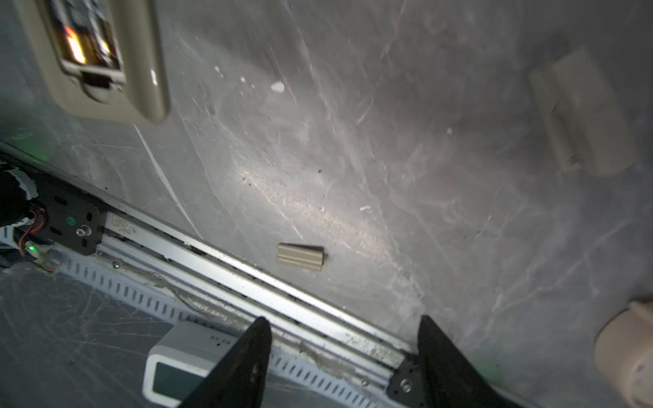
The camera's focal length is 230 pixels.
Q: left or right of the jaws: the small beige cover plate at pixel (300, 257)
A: Left.
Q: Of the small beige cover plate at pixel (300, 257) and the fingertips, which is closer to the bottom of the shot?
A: The fingertips.
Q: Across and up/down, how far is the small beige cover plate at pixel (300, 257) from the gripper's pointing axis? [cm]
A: Left 4.7 cm; down 9.6 cm.
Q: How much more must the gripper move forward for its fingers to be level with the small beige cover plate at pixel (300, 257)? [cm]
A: 15.2 cm.
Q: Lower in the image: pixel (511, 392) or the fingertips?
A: Pixel (511, 392).
